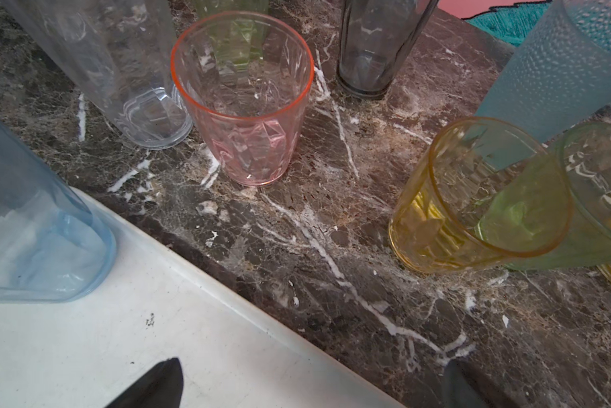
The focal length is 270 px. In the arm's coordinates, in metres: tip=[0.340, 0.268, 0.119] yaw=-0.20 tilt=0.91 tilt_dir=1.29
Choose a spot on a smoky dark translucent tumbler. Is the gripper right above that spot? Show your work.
Smoky dark translucent tumbler: pixel (390, 1)
Where the gripper would land: (292, 367)
Error right in the picture ≈ 0.064 m
Error up in the picture ≈ 0.232 m
Picture right, in the arm's axes = (cos(yaw), sin(yaw)) = (cos(-0.20), sin(-0.20)) = (0.980, -0.199)
Picture up, in the arm's axes = (-sin(yaw), cos(yaw)) = (0.199, 0.980)
Move = error right × picture right + error up × picture up = 0.064 × (0.980, -0.199) + 0.232 × (0.199, 0.980) = (0.109, 0.215) m
Goal = tip + move = (0.340, 0.268) + (0.109, 0.215) = (0.449, 0.483) m
Length of the move = √(0.109² + 0.215²) = 0.241 m
Lined up (within 0.02 m)? 0.241 ≥ 0.02, so no
